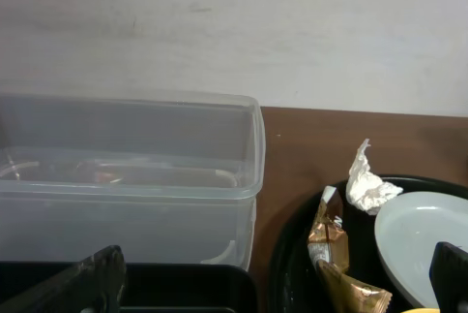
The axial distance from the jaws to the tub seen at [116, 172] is 0.267 m.
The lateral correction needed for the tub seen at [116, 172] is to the left.
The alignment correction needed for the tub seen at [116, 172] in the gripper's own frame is 0.206 m to the left and 0.126 m down.
